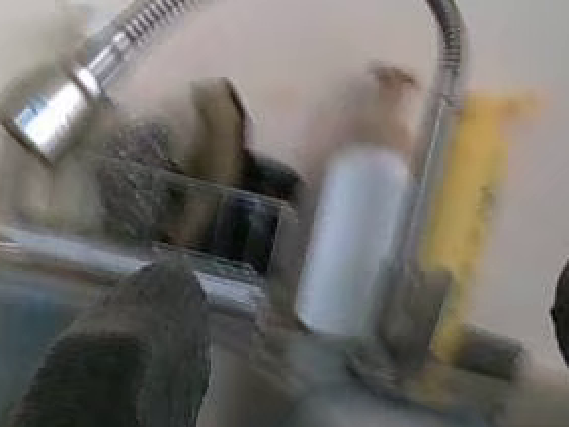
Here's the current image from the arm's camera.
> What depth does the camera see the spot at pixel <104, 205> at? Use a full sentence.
The scene depth at the spot at pixel <104, 205> is 58.9 centimeters.
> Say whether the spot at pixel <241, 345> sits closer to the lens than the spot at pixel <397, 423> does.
No.
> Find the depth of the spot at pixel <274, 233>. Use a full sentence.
The camera sees the spot at pixel <274, 233> at a depth of 58.5 centimeters.
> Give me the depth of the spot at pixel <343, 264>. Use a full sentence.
The camera is separated from the spot at pixel <343, 264> by 57.4 centimeters.
